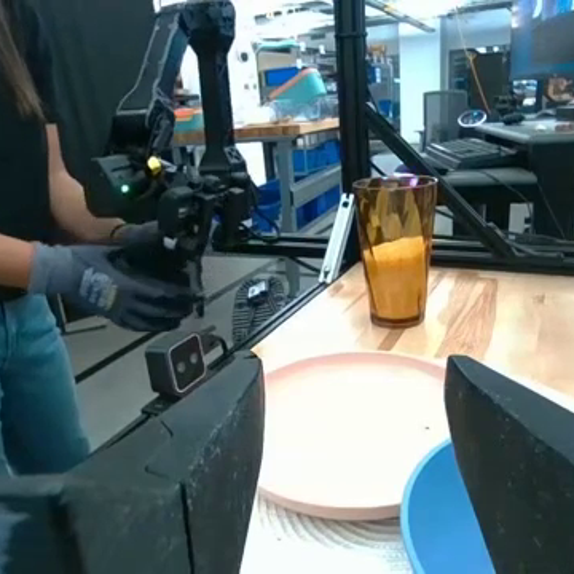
### Along the approach direction, how far is the blue bowl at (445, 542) past the fingertips? Measure in metres. No need to be exact. Return JSON.
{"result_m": 0.09}

### Tell me whether the blue bowl is left or right of the end effector. Return JSON.
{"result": "right"}

### My camera shows the blue bowl; should I move up or down in this frame to point straight at it? Return JSON.
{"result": "down"}

